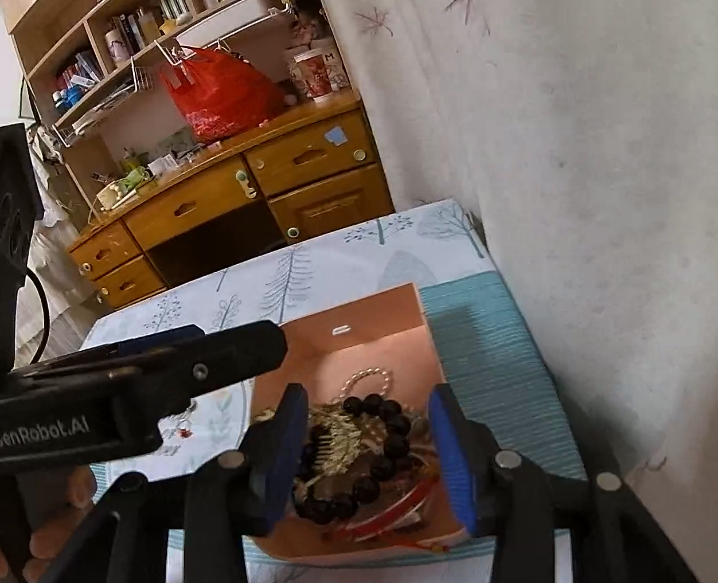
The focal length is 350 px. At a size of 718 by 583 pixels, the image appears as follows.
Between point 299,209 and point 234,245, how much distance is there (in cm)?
27.4

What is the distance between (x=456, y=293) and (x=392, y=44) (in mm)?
417

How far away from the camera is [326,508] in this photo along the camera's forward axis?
0.160 metres

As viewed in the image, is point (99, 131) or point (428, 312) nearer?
point (428, 312)

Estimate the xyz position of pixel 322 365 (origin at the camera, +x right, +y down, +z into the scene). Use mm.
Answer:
(-30, 61, 284)

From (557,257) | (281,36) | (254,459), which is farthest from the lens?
(281,36)

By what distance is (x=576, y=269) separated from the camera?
0.506 ft

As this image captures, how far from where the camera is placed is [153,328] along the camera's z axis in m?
0.434

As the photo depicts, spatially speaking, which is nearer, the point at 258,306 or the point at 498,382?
the point at 498,382

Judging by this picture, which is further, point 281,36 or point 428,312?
point 281,36

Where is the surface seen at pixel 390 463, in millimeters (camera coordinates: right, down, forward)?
(16, 92, 171)

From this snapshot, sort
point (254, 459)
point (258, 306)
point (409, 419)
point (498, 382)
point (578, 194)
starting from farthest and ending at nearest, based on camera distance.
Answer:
point (258, 306), point (498, 382), point (409, 419), point (578, 194), point (254, 459)

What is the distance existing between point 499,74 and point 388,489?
216 mm

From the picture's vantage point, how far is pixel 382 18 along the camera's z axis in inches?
16.66

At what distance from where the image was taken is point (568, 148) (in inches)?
4.64

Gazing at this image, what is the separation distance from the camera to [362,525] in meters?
0.141

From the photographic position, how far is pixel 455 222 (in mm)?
381

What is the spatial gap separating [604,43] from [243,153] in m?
0.939

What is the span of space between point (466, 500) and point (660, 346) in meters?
0.155

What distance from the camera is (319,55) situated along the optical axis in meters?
0.880

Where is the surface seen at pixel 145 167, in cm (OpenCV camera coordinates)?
(-96.7, -56.8, 130.6)

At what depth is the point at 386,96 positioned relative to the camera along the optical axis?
51.0 cm

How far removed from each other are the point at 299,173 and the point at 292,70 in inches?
19.69
